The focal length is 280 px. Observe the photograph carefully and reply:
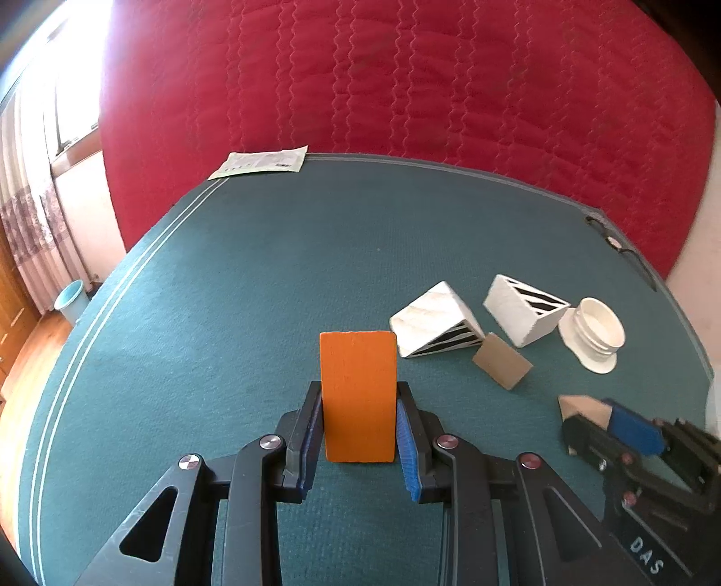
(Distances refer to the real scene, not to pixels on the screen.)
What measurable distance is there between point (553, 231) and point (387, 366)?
331 millimetres

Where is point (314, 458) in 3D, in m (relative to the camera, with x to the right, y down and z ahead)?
(-0.016, 0.046, 0.082)

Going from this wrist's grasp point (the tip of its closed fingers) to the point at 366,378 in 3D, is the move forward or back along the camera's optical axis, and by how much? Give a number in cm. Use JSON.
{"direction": "back", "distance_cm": 2.6}

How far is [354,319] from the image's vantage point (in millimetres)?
172

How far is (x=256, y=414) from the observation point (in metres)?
0.126

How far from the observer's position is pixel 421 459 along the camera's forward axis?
72mm

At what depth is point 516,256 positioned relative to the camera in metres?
0.237

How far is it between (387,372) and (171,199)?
0.647 m

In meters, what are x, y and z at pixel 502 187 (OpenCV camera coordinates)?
(0.224, -0.208, 0.372)

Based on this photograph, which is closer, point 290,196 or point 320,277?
point 320,277

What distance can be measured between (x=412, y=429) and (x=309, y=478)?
0.120ft

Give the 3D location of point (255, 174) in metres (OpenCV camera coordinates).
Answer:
(-0.154, -0.206, 0.343)

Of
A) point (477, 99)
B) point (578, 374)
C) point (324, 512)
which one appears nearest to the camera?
point (324, 512)

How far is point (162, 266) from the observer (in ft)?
0.654

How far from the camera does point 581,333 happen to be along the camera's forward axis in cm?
15.5

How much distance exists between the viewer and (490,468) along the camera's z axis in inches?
2.71

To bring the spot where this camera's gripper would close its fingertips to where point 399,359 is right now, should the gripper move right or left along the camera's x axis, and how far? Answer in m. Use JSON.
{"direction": "right", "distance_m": 0.021}

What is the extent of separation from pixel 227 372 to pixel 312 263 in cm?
10.5

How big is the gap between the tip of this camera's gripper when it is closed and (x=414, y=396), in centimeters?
2.9

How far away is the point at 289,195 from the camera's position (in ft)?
0.949

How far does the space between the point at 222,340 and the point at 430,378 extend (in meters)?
0.124

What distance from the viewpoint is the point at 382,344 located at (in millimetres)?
104

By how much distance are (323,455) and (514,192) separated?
449 mm

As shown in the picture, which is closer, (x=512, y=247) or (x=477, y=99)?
(x=512, y=247)

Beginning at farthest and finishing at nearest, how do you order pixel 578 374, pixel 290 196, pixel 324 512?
pixel 290 196, pixel 578 374, pixel 324 512

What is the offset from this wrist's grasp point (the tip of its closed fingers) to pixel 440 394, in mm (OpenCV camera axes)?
(42, 6, 9)
